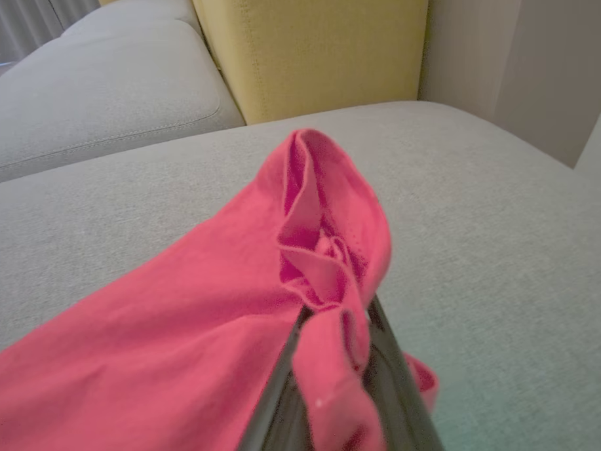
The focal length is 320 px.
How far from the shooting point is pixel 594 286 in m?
0.176

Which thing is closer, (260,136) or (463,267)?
(463,267)

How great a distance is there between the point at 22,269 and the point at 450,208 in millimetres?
310

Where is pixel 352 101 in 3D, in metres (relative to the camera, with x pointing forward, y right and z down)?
(0.555, 0.088, -0.205)

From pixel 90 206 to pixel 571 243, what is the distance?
37.3cm

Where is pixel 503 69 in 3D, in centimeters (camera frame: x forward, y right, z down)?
(41.7, 26.7, -20.8)

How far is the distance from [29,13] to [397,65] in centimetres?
366.7

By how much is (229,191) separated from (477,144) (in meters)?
0.250

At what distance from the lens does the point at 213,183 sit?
0.978ft

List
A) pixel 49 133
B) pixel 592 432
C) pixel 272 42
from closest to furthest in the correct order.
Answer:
pixel 592 432 < pixel 272 42 < pixel 49 133

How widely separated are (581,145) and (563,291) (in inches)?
20.37

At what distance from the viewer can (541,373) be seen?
0.144m

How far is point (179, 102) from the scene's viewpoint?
599 mm

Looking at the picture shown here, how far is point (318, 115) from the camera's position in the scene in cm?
43.7

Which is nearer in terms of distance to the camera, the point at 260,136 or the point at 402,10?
the point at 260,136

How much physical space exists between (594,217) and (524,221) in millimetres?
57

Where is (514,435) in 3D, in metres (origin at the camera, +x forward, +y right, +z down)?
(0.127, 0.096, 0.094)

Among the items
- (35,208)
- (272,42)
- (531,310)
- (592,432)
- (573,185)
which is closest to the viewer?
(592,432)

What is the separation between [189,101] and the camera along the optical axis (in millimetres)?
608

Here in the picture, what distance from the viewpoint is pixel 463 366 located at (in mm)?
153

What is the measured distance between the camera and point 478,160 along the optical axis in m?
0.300

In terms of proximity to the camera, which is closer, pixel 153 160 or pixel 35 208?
pixel 35 208

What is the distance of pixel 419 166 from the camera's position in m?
0.295
